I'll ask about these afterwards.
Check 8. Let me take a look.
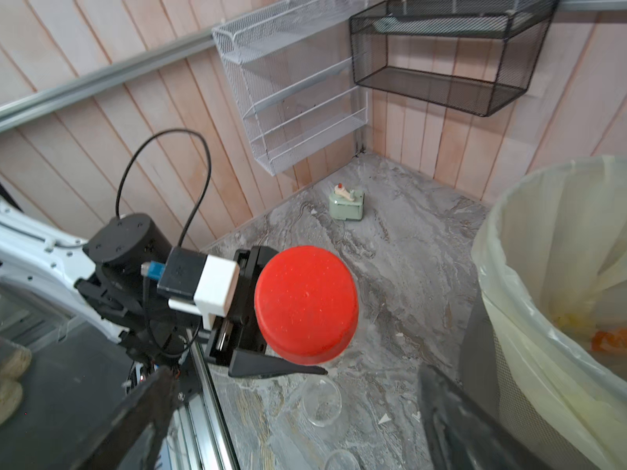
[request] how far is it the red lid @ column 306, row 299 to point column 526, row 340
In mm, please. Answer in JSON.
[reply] {"value_mm": 189}
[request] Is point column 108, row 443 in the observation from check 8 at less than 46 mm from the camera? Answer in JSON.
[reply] {"value": false}
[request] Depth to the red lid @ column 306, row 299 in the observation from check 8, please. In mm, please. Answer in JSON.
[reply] {"value_mm": 154}
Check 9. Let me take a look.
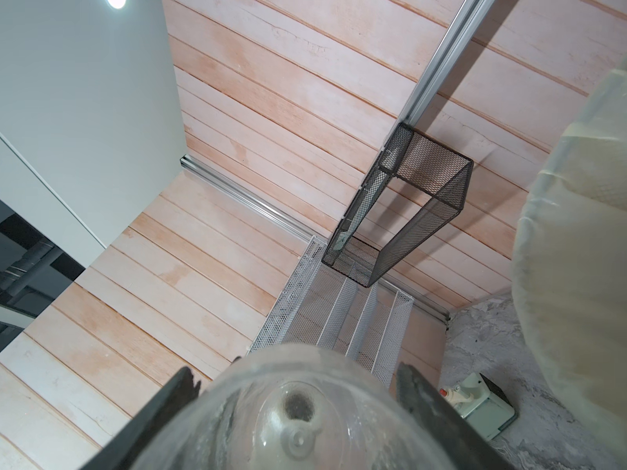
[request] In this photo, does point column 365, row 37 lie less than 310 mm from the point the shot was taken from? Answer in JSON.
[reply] {"value": false}
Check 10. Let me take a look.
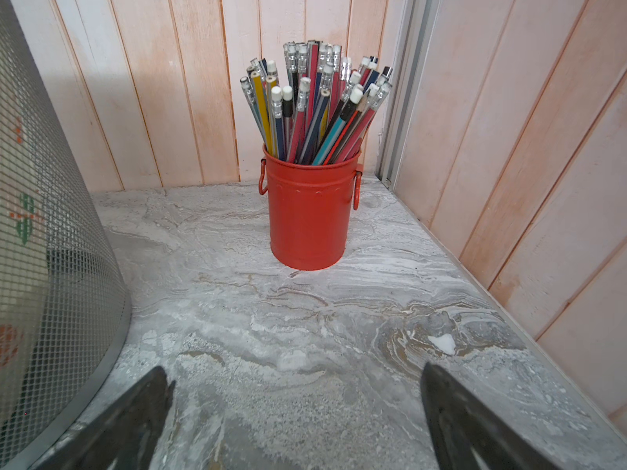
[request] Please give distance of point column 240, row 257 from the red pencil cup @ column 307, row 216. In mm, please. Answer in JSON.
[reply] {"value_mm": 101}
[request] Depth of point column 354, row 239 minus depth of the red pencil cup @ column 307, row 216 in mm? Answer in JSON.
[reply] {"value_mm": 84}
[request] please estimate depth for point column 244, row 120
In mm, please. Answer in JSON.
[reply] {"value_mm": 434}
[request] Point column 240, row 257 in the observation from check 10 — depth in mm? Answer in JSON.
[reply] {"value_mm": 302}
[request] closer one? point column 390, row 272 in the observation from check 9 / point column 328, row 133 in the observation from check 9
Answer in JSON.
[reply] {"value": "point column 328, row 133 in the observation from check 9"}
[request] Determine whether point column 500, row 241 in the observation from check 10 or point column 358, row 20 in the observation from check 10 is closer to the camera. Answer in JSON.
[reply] {"value": "point column 500, row 241 in the observation from check 10"}
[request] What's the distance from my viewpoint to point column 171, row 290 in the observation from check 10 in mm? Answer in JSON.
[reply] {"value_mm": 259}
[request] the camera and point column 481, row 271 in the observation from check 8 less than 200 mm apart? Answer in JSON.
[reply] {"value": false}
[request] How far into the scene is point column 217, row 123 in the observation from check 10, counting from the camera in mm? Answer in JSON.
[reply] {"value_mm": 430}
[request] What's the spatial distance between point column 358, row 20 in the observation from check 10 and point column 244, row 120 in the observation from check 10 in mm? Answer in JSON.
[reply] {"value_mm": 222}
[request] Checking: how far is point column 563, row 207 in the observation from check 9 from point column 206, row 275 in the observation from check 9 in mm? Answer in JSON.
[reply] {"value_mm": 724}
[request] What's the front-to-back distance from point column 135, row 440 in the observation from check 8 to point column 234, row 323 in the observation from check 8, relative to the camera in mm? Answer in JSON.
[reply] {"value_mm": 147}
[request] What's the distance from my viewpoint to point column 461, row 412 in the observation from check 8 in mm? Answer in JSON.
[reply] {"value_mm": 74}
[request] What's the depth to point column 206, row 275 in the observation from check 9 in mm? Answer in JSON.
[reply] {"value_mm": 722}
